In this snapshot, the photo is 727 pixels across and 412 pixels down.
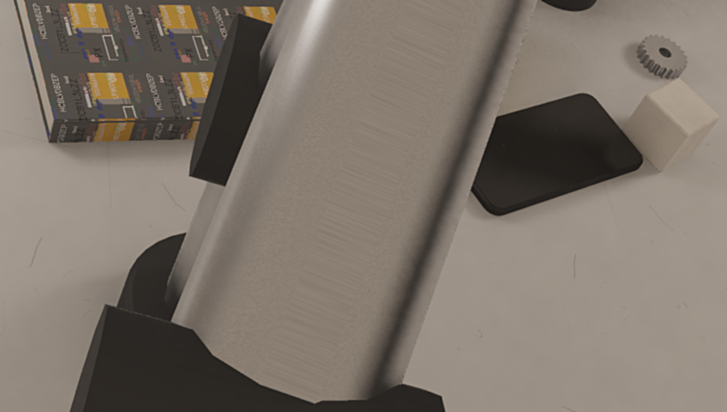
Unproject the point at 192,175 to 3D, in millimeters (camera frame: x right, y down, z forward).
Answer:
(-83, -15, 682)

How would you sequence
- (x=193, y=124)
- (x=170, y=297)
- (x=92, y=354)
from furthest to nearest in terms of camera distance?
1. (x=193, y=124)
2. (x=170, y=297)
3. (x=92, y=354)

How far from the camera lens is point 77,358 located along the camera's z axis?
31.36 inches

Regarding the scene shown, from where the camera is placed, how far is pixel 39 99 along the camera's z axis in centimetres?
90.7

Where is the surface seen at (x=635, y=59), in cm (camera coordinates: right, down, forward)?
(22.3, -12.0, 115.0)

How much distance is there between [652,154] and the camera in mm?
1067

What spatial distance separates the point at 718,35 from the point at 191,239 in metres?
0.630

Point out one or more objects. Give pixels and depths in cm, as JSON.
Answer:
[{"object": "gear", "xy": [662, 57], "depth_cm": 114.7}]

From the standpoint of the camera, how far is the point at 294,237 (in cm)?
35.4

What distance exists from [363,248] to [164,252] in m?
0.479

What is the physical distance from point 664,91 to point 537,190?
0.467ft

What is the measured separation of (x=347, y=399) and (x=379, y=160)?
6.2cm

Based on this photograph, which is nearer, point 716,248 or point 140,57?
point 140,57

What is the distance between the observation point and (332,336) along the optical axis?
349 mm

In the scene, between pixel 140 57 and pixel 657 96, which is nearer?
pixel 140 57

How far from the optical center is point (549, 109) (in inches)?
41.76

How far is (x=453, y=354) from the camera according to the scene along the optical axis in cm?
89.1

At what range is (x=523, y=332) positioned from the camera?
36.30 inches
